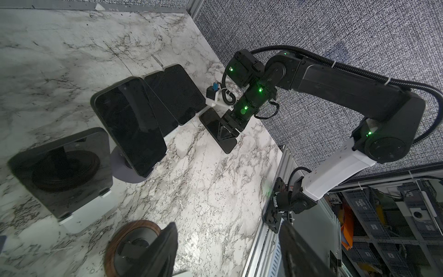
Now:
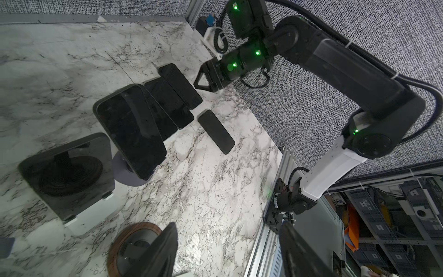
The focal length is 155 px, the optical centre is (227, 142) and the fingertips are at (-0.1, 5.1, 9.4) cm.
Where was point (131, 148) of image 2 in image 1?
[129, 143]
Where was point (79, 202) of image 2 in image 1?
[75, 198]
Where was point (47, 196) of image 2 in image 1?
[41, 191]
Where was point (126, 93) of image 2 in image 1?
[125, 86]
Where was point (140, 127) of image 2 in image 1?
[138, 122]
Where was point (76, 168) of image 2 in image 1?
[72, 163]
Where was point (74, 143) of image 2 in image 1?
[71, 137]
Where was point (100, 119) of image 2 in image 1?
[97, 112]
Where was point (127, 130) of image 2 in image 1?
[125, 124]
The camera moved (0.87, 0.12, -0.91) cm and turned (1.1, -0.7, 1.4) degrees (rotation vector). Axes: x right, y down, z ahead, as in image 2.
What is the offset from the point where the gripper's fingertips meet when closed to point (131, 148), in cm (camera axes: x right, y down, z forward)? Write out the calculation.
Match in image 1: (129, 143)
Lens distortion: small
Without the rotation = (129, 143) rotated by (-1.1, 0.7, -1.4) degrees = (132, 148)
Parallax in x = 132 − 131 = 1 px, too small to triangulate
Depth ≈ 24.5 cm
Right of the camera = (x − centre x) × depth ÷ focal length = (131 − 227) × 24.5 ÷ 155 = -15.2 cm
Down from the camera = (y − centre y) × depth ÷ focal length = (148 − 142) × 24.5 ÷ 155 = 0.9 cm
Offset = (right, down, depth) − fingertips = (-15.2, 0.9, 24.5) − (-0.1, 5.1, 9.4) = (-15.1, -4.2, 15.1) cm
Would closing now pinch that exact spot? no
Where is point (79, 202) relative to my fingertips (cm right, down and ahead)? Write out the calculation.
Match in image 1: (75, 198)
Lens distortion: small
Without the rotation = (75, 198) rotated by (-1.1, 0.7, -1.4) degrees = (79, 204)
Parallax in y = 204 − 202 = 2 px, too small to triangulate
Depth ≈ 21.9 cm
Right of the camera ≈ -21.1 cm
Down from the camera ≈ 7.9 cm
Offset = (right, down, depth) − fingertips = (-21.1, 7.9, 21.9) − (-0.1, 5.1, 9.4) = (-21.0, 2.8, 12.5) cm
Would closing now pinch that exact spot? no
